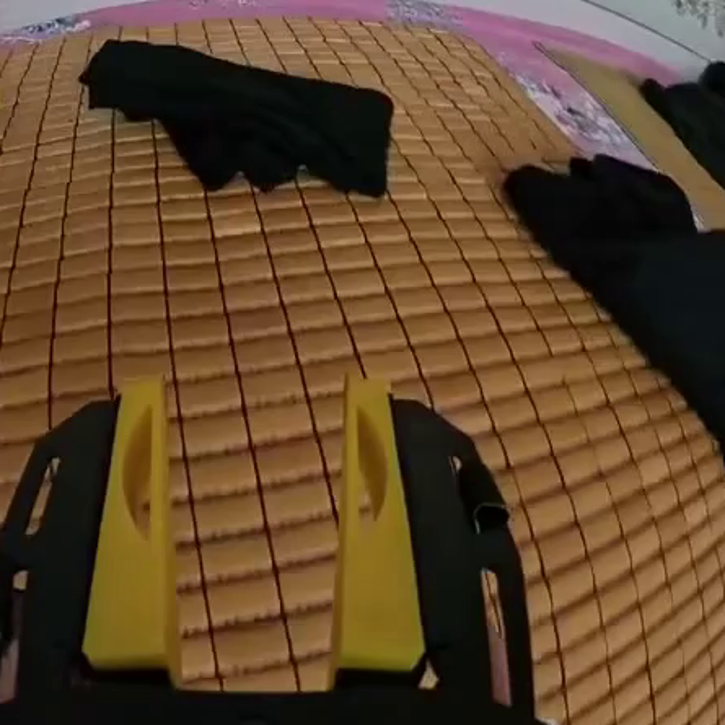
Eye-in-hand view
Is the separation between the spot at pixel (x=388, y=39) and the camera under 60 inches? yes
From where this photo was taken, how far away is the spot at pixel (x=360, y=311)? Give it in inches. 15.2
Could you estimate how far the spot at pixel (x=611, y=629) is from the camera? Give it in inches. 12.3
